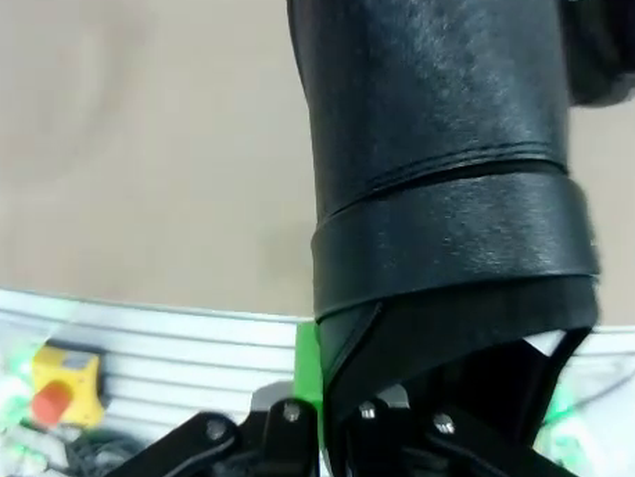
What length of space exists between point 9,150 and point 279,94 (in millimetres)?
223

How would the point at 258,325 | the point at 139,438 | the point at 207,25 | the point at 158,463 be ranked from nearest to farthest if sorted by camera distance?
the point at 158,463, the point at 207,25, the point at 258,325, the point at 139,438

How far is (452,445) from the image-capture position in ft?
0.299

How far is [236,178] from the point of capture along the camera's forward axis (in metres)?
0.354

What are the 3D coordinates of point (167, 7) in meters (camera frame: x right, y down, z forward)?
(-0.109, -0.165, 0.325)

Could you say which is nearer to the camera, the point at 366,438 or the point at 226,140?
the point at 366,438

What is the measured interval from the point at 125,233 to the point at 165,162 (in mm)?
63

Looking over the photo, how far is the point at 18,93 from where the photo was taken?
336 mm

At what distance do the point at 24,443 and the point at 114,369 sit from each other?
15.5 cm

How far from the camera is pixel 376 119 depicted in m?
0.099

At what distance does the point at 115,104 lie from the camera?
0.340 m

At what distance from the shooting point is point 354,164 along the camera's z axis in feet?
0.335

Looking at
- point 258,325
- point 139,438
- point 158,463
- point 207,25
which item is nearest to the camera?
point 158,463

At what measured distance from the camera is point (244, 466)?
9.8cm

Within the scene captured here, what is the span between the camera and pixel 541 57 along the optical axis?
0.097 meters

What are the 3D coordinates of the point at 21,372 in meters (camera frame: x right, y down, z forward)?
(-0.363, 0.168, 0.529)

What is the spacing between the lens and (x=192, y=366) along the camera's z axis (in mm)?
536

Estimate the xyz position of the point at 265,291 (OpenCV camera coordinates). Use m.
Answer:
(-0.039, 0.040, 0.374)

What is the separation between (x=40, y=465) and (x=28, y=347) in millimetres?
146

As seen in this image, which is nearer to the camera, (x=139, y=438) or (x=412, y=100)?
(x=412, y=100)

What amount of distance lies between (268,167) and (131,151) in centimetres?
10.3

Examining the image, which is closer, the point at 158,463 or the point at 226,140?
the point at 158,463

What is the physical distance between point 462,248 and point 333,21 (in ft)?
0.184
